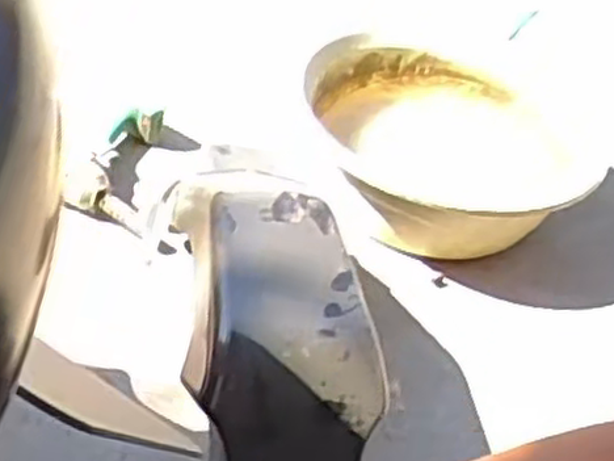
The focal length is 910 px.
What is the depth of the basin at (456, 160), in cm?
114.0
